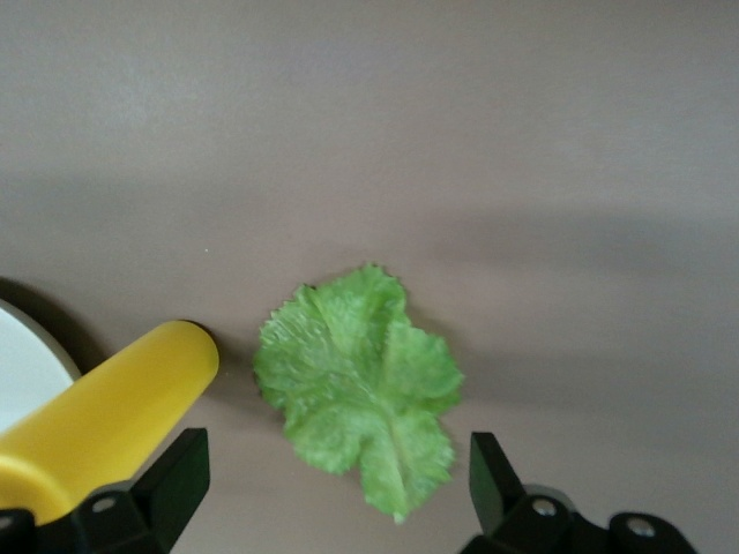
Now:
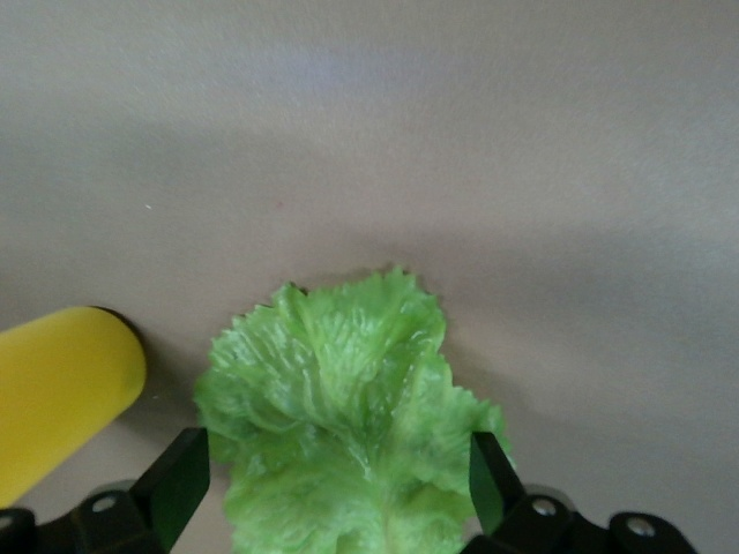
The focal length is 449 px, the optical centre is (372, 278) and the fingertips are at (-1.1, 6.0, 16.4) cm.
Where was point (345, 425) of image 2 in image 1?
[352, 368]
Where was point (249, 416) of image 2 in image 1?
[292, 373]
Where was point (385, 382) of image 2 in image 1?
[373, 337]
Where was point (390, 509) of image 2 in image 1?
[391, 418]
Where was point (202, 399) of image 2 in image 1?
[259, 368]
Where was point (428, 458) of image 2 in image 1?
[407, 378]
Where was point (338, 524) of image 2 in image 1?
[359, 429]
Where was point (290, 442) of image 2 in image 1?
[319, 386]
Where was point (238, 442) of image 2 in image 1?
[286, 392]
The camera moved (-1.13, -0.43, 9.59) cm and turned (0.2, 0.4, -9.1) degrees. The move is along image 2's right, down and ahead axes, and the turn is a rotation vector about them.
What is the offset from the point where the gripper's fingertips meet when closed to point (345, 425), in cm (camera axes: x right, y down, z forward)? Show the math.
Match in image 1: (352, 368)
Lens distortion: small
With the camera's turn undone = (352, 368) rotated by (-0.2, -0.4, 9.1) degrees = (335, 365)
Shift in y = 365 − 425 = -60 px
Pixels from centre = 365 − 278 = 87 px
Depth = (focal length × move down − pixels from centre × move ahead) / shift = (449 × (-0.43) − 87 × 9.59) / (-60) = (-193.07 − 834.33) / (-60) = -1027.4 / (-60) = 17.1 cm
Right of the camera = (x − centre x) × depth / focal length = (345 − 372) × 17.1 / 449 = -1.0 cm
Down from the camera = (y − centre y) × depth / focal length = (425 − 278) × 17.1 / 449 = 5.6 cm
From the fingertips = (right, down, depth) − fingertips = (-1.0, 5.6, 17.1) − (-1.1, 6.0, 16.4) = (0.1, -0.4, 0.7) cm
Between the fingers? maybe
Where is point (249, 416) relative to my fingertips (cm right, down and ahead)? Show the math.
Match in image 1: (292, 373)
Lens distortion: small
With the camera's turn undone = (292, 373) rotated by (-0.2, -0.4, 9.1) degrees = (275, 361)
Shift in y = 361 − 416 = -55 px
Pixels from centre = 361 − 278 = 83 px
Depth = (focal length × move down − pixels from centre × move ahead) / shift = (449 × (-0.43) − 83 × 9.59) / (-55) = (-193.07 − 795.97) / (-55) = -989.04 / (-55) = 18.0 cm
Right of the camera = (x − centre x) × depth / focal length = (249 − 372) × 18.0 / 449 = -4.9 cm
Down from the camera = (y − centre y) × depth / focal length = (416 − 278) × 18.0 / 449 = 5.5 cm
From the fingertips = (right, down, depth) − fingertips = (-4.9, 5.5, 18.0) − (-1.1, 6.0, 16.4) = (-3.8, -0.5, 1.6) cm
Between the fingers? no
